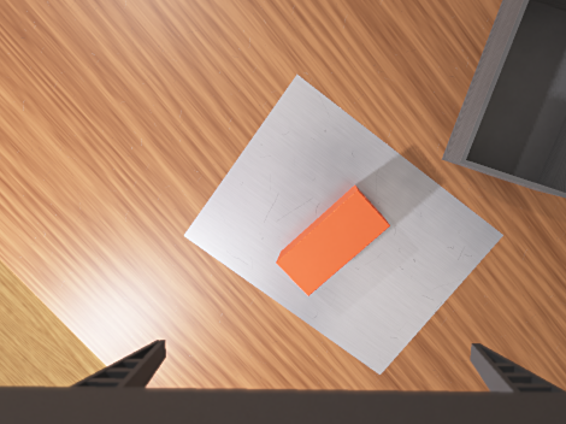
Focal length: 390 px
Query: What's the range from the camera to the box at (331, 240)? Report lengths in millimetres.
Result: 412mm.
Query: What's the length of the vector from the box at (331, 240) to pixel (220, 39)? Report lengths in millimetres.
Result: 251mm.
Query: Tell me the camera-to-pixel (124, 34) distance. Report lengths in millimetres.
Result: 444mm.
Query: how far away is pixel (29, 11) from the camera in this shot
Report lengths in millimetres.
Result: 452mm.
